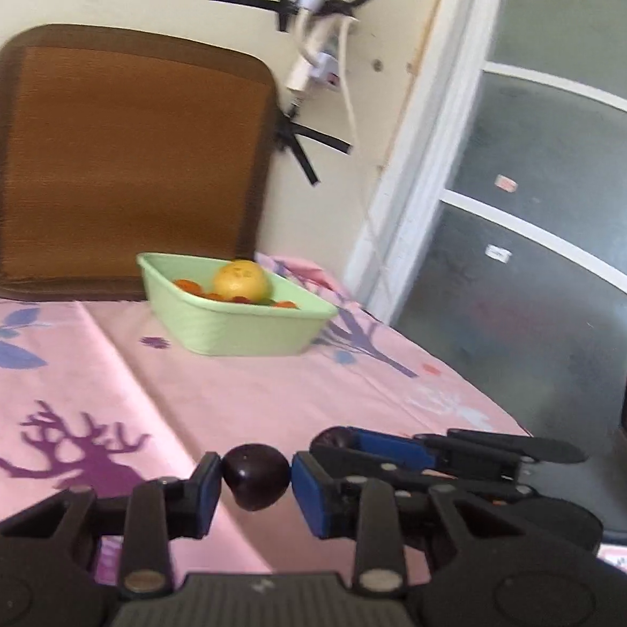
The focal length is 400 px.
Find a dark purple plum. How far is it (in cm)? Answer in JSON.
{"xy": [255, 490], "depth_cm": 13.9}
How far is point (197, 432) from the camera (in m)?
0.25
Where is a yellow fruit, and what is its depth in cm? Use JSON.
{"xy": [241, 278], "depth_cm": 43.4}
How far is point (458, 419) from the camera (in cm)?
38.1
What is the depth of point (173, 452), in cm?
21.5
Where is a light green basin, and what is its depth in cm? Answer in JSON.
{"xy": [252, 335], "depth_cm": 34.9}
